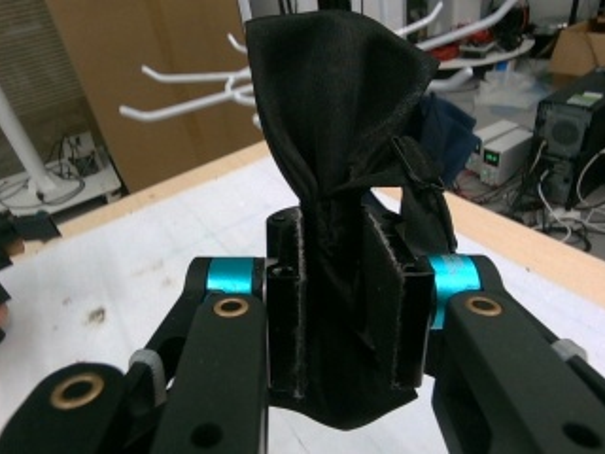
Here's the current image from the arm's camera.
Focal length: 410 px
1. How far from the camera would you say pixel (254, 216) is? Give it in cm.
Its depth is about 49.9 cm.
2. the depth at the cloth near (343, 142)? Give it in cm.
That's 8.4 cm.
3. Which is further into the scene, pixel (155, 34) or pixel (324, 407)?
Pixel (155, 34) lies farther out.
4. Estimate depth: pixel (152, 250). Give it in cm.
Approximately 47.1 cm.
5. Determine whether pixel (462, 273) is positioned farther from the camera than pixel (218, 23). Reply YES or NO.
NO
6. Looking at this photo, what's the depth of pixel (494, 193)? Give it in cm.
It's about 158.5 cm away.
